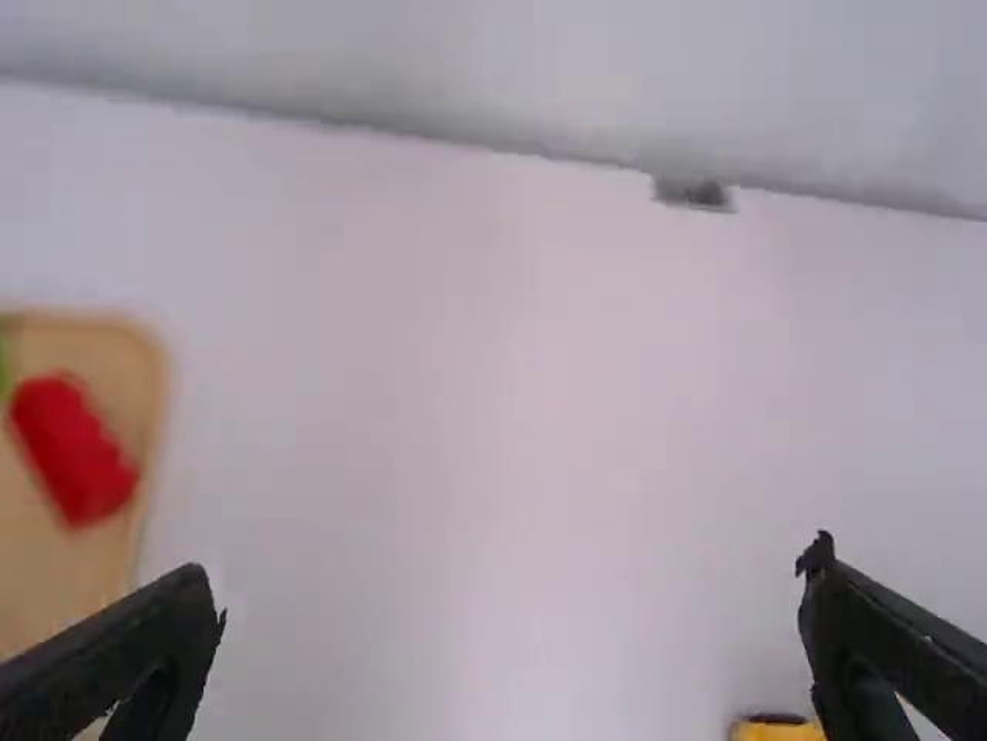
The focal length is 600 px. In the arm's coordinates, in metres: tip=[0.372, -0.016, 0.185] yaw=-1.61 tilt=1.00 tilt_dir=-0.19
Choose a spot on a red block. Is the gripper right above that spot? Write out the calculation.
Red block: pixel (87, 474)
Spot straight below the gripper: (402, 681)
Gap right in the picture ~ -0.146 m
Gap up in the picture ~ 0.076 m
Picture right, in the arm's axes = (cos(yaw), sin(yaw)) = (cos(-1.61), sin(-1.61)) = (-0.039, -0.999)
Picture up, in the arm's axes = (-sin(yaw), cos(yaw)) = (0.999, -0.039)
Move = gap right * picture right + gap up * picture up = -0.146 * (-0.039, -0.999) + 0.076 * (0.999, -0.039) = (0.082, 0.143) m
Target = tip + move = (0.372, -0.016) + (0.082, 0.143) = (0.454, 0.127) m
Length of the move = sqrt(0.082**2 + 0.143**2) = 0.165 m
Lined up (within 0.02 m)? 0.165 >= 0.02, so no
